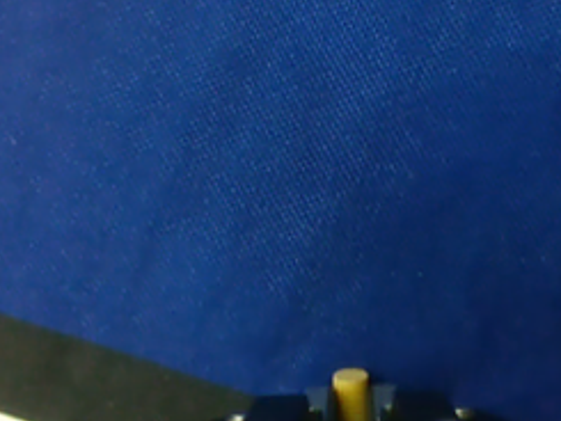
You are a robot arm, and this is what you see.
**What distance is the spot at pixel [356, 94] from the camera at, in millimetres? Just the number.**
249

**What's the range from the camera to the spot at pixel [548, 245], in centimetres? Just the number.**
25.3

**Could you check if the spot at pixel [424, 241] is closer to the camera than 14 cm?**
No.

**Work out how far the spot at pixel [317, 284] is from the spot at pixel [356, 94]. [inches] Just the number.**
1.9

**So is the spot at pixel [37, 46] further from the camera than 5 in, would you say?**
Yes.

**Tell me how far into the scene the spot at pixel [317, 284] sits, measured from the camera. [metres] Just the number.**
0.262

